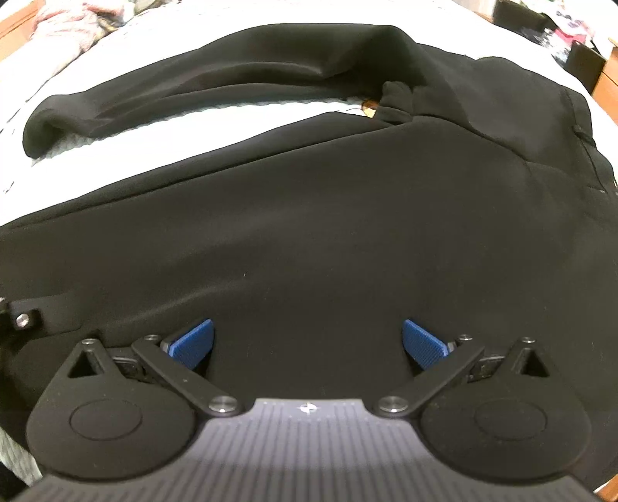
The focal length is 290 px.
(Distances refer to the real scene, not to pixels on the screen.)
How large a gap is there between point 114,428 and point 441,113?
259 millimetres

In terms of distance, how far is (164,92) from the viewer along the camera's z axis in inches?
10.60

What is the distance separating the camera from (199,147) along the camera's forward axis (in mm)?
225

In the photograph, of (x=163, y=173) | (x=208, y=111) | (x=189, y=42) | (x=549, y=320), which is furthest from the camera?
(x=189, y=42)

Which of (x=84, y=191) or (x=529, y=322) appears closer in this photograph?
(x=529, y=322)

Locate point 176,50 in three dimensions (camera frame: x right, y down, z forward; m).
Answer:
(-0.261, -0.387, 0.404)

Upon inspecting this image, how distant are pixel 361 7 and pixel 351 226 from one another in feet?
2.299

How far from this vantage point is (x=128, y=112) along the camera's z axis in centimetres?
25.2

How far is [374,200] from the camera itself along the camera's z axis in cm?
18.1

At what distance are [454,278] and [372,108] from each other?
18.5cm

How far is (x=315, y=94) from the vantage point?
10.04 inches

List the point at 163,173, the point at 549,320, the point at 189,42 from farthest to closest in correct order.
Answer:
1. the point at 189,42
2. the point at 163,173
3. the point at 549,320

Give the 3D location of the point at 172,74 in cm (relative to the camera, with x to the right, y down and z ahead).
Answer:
(-19.0, -24.1, 30.2)

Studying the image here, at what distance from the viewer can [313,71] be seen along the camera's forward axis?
0.800ft

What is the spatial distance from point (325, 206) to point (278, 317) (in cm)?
7.5

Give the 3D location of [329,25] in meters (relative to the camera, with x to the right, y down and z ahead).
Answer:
(0.017, -0.231, 0.226)

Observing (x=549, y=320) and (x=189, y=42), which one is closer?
(x=549, y=320)

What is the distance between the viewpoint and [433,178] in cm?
18.6

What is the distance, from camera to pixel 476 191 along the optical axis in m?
0.184

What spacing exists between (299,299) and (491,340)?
11.7cm

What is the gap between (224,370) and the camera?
13.9 centimetres

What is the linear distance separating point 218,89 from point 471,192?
251 mm
